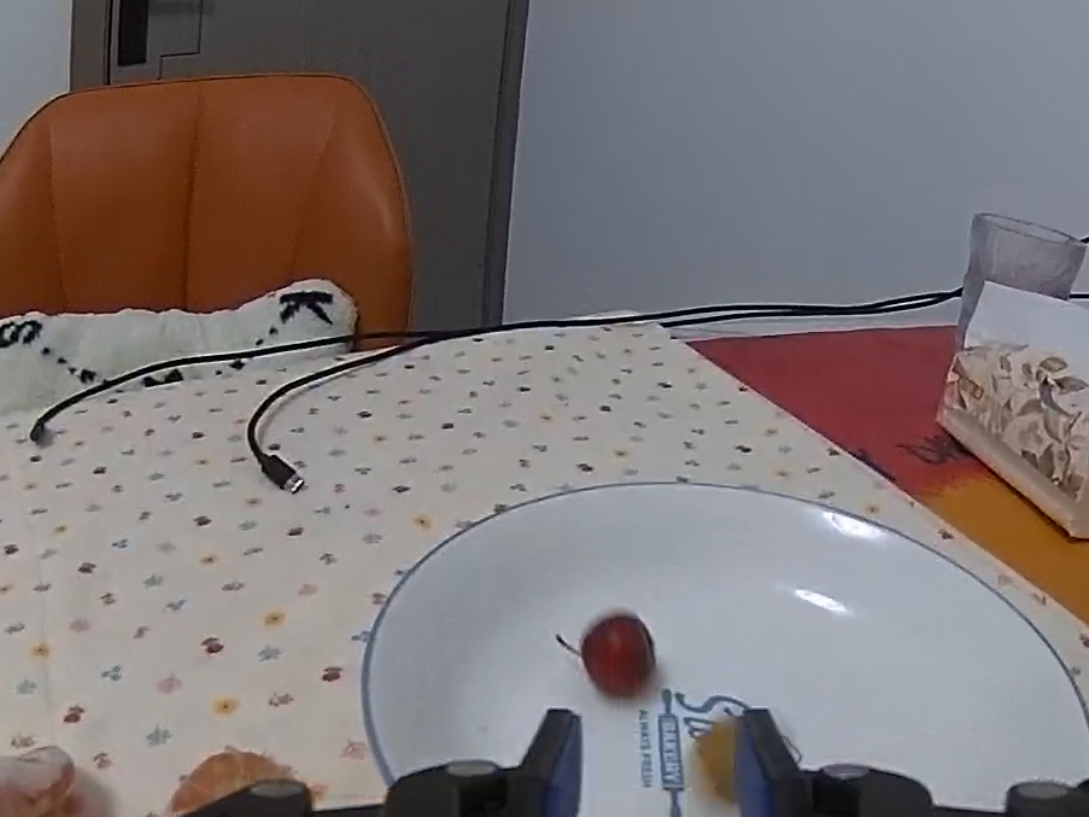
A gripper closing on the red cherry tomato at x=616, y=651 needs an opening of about 1 in.
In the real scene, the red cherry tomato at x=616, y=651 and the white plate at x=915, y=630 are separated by 4 in, point to point.
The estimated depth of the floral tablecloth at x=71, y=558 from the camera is 12 in.
